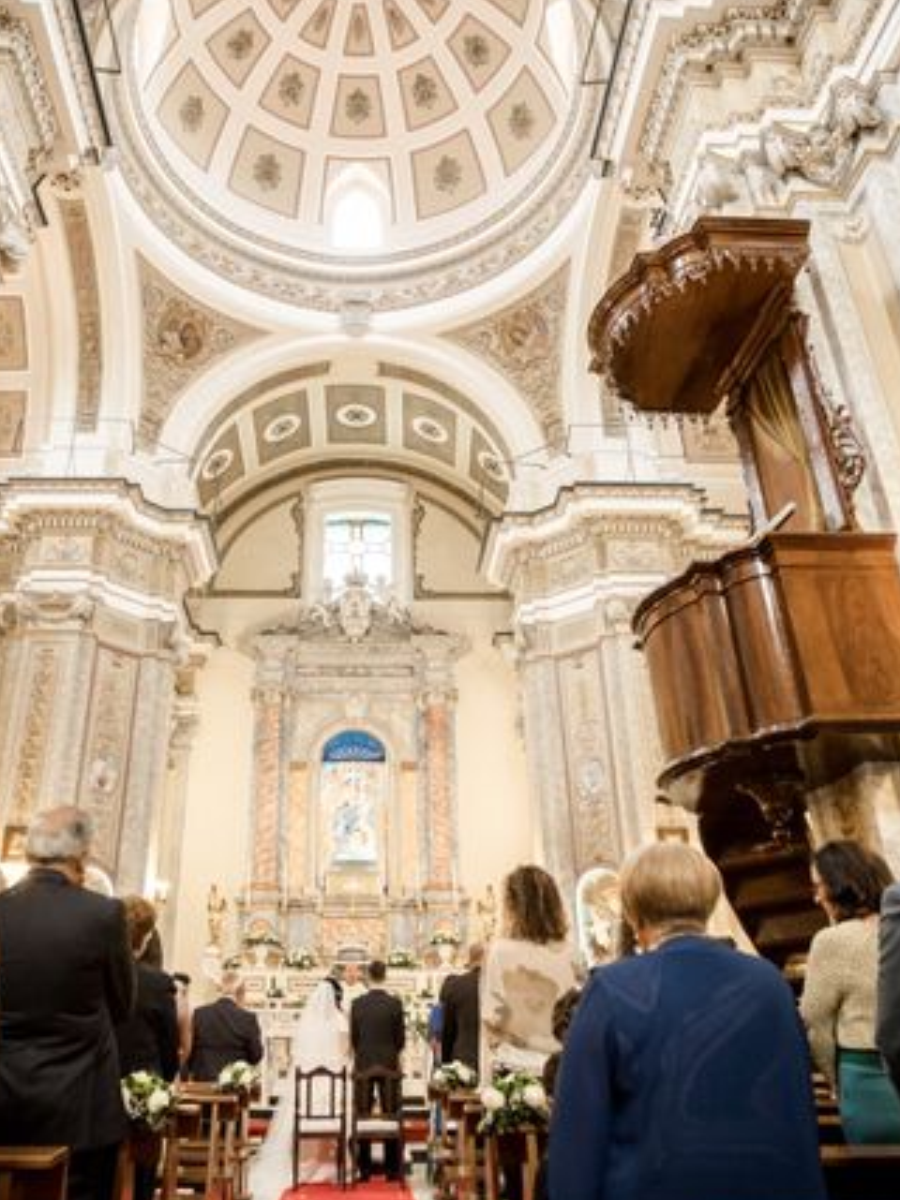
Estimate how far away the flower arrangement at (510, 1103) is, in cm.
307.2
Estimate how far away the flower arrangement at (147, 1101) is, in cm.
335.9
